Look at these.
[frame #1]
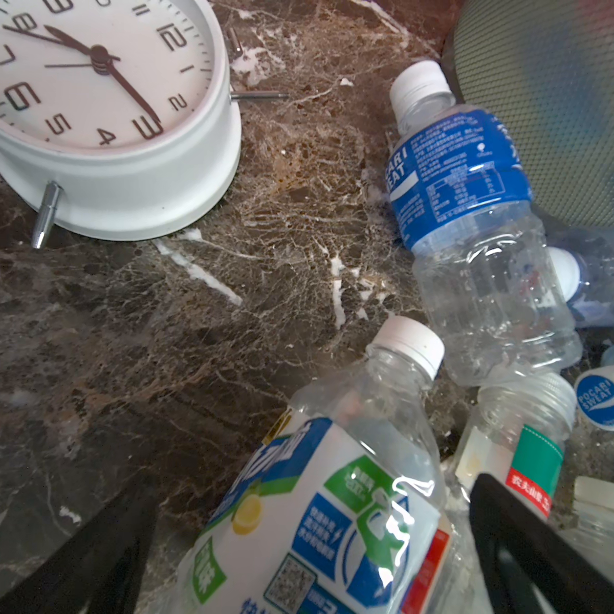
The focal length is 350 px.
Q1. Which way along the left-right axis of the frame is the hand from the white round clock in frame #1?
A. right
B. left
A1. A

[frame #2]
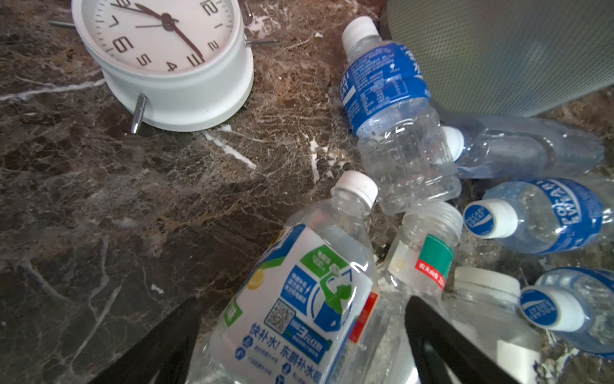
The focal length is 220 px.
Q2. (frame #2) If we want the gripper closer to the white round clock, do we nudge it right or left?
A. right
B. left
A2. B

